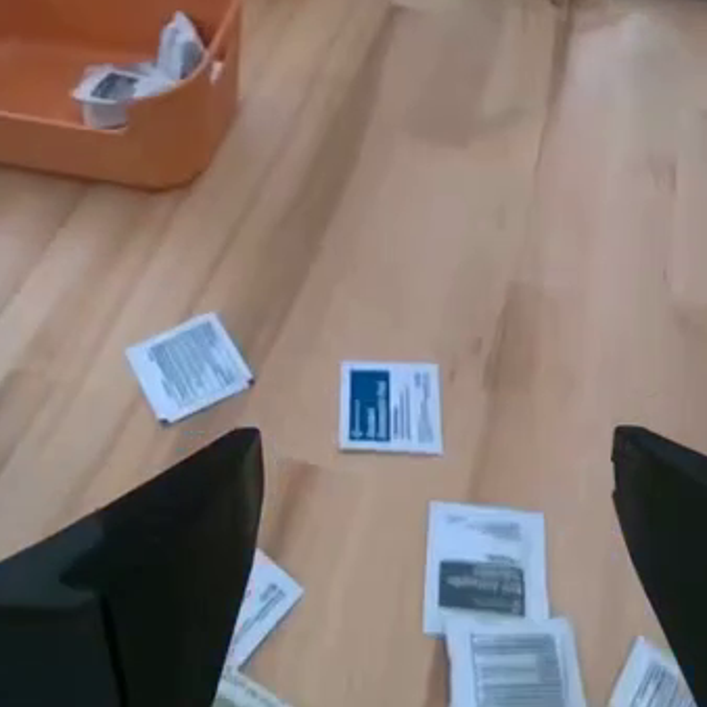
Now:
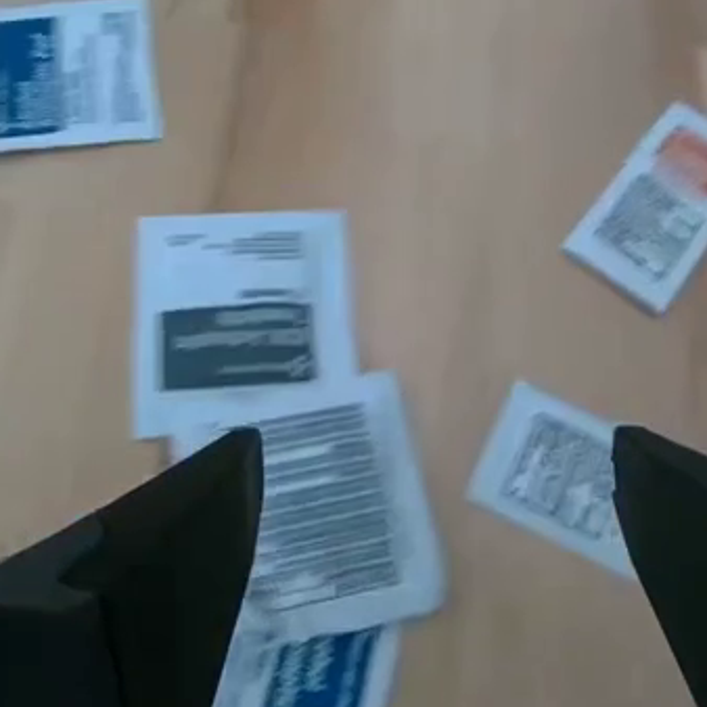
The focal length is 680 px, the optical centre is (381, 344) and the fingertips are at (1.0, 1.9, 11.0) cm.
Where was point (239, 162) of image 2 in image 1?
[486, 475]
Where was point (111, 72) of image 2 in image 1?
[418, 410]
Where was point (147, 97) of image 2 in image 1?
[436, 428]
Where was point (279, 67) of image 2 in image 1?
[510, 420]
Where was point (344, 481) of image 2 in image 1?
[541, 682]
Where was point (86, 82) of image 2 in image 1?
[403, 414]
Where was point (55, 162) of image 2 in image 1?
[387, 460]
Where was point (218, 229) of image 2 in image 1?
[474, 515]
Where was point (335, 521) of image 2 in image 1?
out of view
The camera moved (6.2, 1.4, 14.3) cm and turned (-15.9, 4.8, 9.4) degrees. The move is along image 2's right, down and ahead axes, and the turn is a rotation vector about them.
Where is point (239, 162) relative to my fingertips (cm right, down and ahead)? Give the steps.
Match in image 1: (486, 475)
Lens distortion: small
Corrected for the turn = (486, 475) rotated by (15.9, -4.8, -9.4) degrees = (431, 271)
Disparity in x = 431 - 239 = 192 px
Pixels from centre = 431 - 381 = 50 px
Depth = (focal length × move right - pixels from centre × move ahead) / disparity = (680 × 6.2 - 50 × 14.3) / 192 = (4216 - 715) / 192 = 3501 / 192 = 18.2 cm
Right of the camera = (x - centre x) × depth / focal length = (239 - 381) × 18.2 / 680 = -3.8 cm
Down from the camera = (y - centre y) × depth / focal length = (162 - 344) × 18.2 / 680 = -4.9 cm
Offset = (right, down, depth) - fingertips = (-3.8, -4.9, 18.2) - (1.0, 1.9, 11.0) = (-4.8, -6.8, 7.2) cm
Between the fingers? no
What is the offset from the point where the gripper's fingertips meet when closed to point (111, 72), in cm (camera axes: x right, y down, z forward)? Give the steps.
Match in image 1: (418, 410)
Lens distortion: small
Corrected for the turn = (418, 410) rotated by (15.9, -4.8, -9.4) degrees = (356, 218)
Disparity in x = 356 - 111 = 245 px
Pixels from centre = 356 - 381 = -25 px
Depth = (focal length × move right - pixels from centre × move ahead) / disparity = (680 × 6.2 - (-25) × 14.3) / 245 = (4216 - (-357.5)) / 245 = 4573.5 / 245 = 18.7 cm
Right of the camera = (x - centre x) × depth / focal length = (111 - 381) × 18.7 / 680 = -7.4 cm
Down from the camera = (y - centre y) × depth / focal length = (72 - 344) × 18.7 / 680 = -7.5 cm
Offset = (right, down, depth) - fingertips = (-7.4, -7.5, 18.7) - (1.0, 1.9, 11.0) = (-8.4, -9.4, 7.7) cm
Between the fingers? no
